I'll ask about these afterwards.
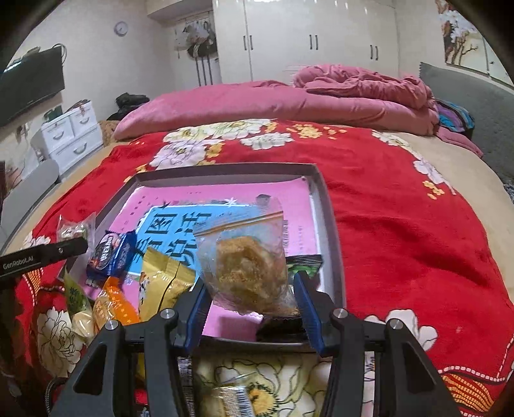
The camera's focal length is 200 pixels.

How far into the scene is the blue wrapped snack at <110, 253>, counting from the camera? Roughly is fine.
approx. 176 millimeters
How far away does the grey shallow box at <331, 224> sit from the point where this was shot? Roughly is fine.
approx. 181 millimeters
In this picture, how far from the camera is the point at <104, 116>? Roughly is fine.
approx. 1414 millimeters
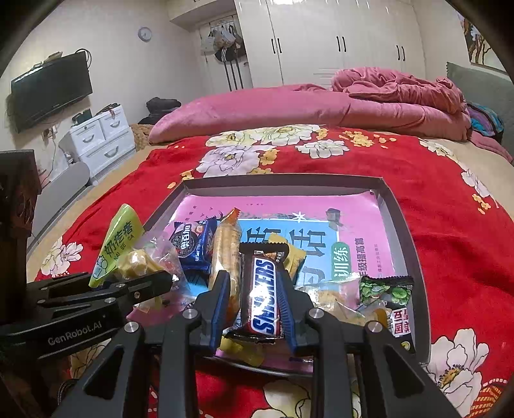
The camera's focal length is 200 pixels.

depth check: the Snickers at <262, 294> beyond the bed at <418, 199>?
no
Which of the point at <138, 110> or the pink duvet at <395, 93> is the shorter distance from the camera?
the pink duvet at <395, 93>
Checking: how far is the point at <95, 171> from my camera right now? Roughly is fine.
approx. 1041 millimeters
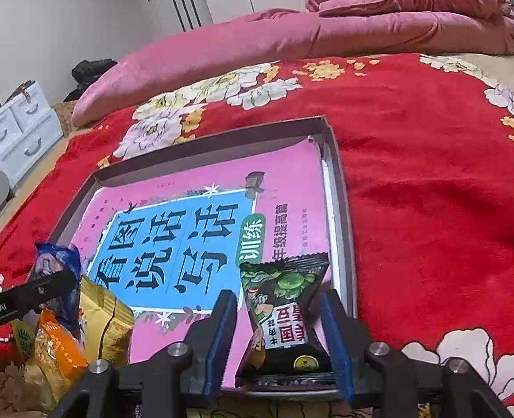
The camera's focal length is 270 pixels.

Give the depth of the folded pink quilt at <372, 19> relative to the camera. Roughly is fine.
approx. 476 millimeters
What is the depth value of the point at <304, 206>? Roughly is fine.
approx. 204 millimeters
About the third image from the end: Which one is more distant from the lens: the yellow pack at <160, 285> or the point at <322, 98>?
the point at <322, 98>
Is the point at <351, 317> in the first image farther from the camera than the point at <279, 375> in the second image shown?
no
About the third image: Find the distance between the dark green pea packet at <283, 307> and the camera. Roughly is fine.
approx. 122 millimeters
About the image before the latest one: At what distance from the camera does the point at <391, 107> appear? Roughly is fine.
approx. 440 millimeters
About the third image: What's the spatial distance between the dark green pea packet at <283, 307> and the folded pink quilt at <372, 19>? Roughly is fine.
approx. 654 millimeters
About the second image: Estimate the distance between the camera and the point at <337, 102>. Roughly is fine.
approx. 492 millimeters
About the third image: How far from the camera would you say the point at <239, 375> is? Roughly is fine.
approx. 117 millimeters
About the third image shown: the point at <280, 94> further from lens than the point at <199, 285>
yes
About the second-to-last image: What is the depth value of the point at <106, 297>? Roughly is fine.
approx. 85 millimeters
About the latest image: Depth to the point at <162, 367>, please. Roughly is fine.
approx. 66 millimeters
